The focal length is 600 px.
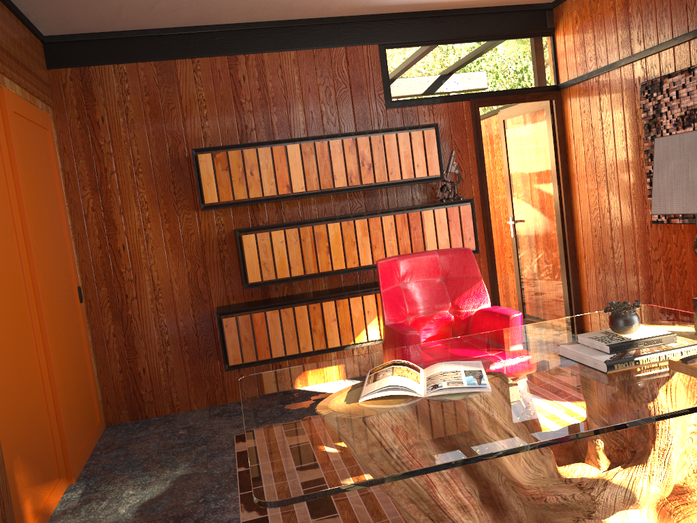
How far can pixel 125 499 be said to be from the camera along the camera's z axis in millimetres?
2925

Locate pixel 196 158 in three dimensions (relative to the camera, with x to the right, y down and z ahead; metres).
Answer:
(-0.96, -0.65, 3.82)

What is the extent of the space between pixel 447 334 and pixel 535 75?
2.35 meters

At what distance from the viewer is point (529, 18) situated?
14.9 ft

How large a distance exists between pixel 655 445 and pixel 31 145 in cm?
336

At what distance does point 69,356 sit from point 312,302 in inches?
59.1

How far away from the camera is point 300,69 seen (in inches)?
166

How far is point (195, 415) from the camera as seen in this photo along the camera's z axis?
408 cm

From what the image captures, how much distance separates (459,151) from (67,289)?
2838mm

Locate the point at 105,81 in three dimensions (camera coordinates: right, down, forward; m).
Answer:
(-1.59, -1.18, 3.95)

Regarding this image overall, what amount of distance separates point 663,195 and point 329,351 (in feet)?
8.03

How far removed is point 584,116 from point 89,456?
4.01 m

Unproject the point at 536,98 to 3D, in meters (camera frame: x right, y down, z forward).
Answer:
(1.42, -1.24, 4.58)

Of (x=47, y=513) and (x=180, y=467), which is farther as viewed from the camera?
(x=180, y=467)

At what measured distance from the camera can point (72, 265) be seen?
3837 mm

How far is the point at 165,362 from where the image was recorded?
414 centimetres

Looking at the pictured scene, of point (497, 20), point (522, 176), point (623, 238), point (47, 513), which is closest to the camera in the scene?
point (47, 513)

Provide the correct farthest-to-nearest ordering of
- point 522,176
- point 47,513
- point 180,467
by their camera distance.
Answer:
point 522,176 > point 180,467 > point 47,513

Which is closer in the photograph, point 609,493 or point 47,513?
point 609,493

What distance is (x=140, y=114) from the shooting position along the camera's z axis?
4.01 m

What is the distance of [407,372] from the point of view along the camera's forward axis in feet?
6.82

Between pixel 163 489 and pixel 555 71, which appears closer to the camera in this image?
pixel 163 489

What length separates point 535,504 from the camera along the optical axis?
1937mm
